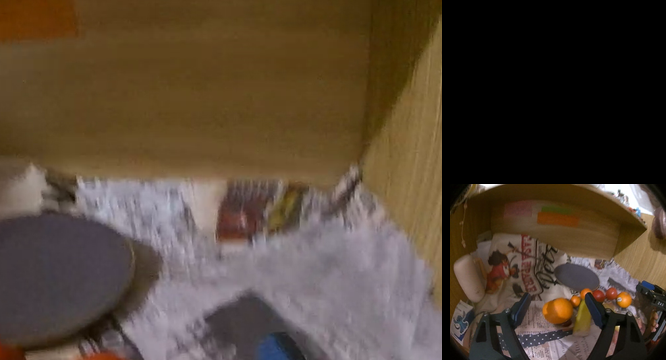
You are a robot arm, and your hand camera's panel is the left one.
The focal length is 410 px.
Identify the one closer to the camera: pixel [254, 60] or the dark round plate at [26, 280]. dark round plate at [26, 280]
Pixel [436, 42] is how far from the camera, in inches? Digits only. 11.0
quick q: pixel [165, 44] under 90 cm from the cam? Yes
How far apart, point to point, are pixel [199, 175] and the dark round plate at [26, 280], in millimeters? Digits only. 225
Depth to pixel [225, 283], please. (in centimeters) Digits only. 33.9
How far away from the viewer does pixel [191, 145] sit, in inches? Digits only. 17.6
